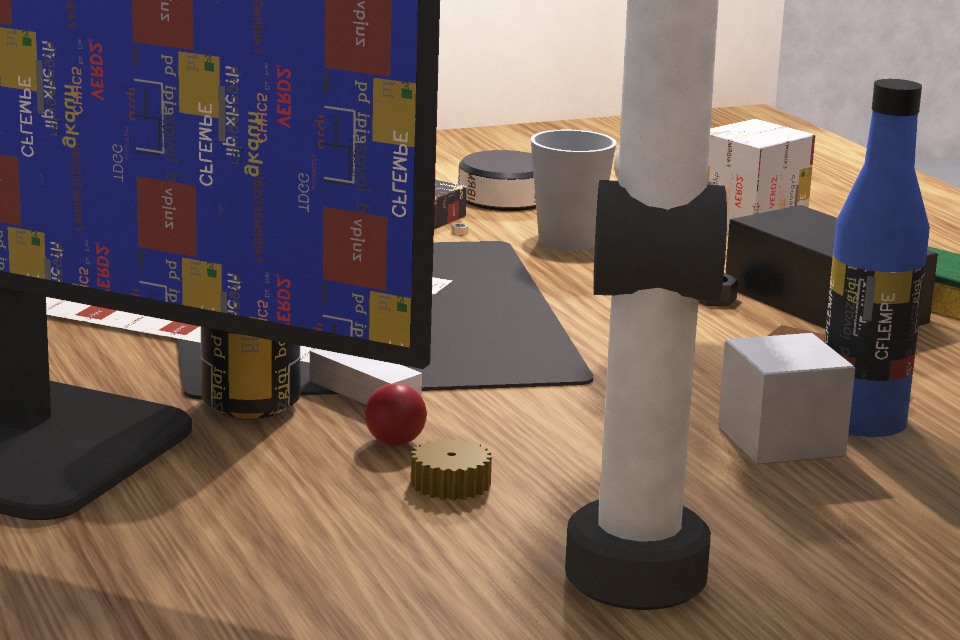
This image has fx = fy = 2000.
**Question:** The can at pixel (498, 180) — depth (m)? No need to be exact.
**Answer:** 1.8 m

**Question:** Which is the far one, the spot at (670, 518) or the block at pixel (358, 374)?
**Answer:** the block at pixel (358, 374)

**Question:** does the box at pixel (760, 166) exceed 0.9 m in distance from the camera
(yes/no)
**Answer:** yes

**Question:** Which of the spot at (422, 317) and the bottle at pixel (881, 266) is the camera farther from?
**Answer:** the bottle at pixel (881, 266)

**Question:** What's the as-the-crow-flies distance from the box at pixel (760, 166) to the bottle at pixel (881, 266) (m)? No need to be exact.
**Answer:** 0.4 m

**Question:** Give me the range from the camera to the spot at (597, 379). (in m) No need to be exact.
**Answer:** 1.4 m

